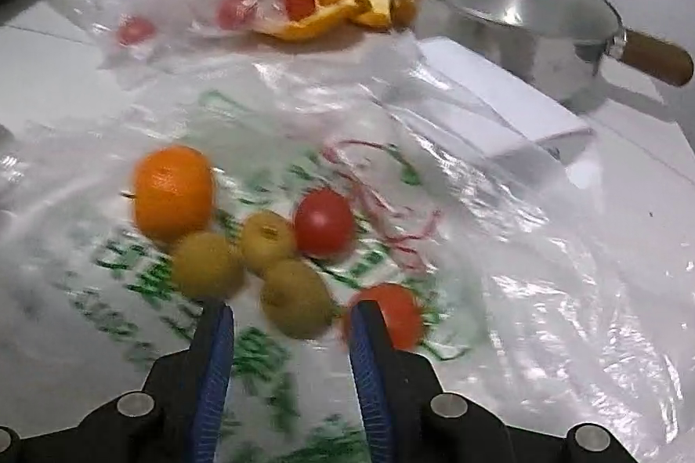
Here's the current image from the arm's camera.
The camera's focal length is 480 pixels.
gripper aperture needed for the olive-yellow fruit at (295, 298) (centimetres)?
2.4
Compute the depth of the printed plastic bag at (265, 387) in camera coordinates. Give it in centimetres.
15.7
What's the distance from my viewpoint to the olive-yellow fruit at (295, 298) (centimetres)?
16.1
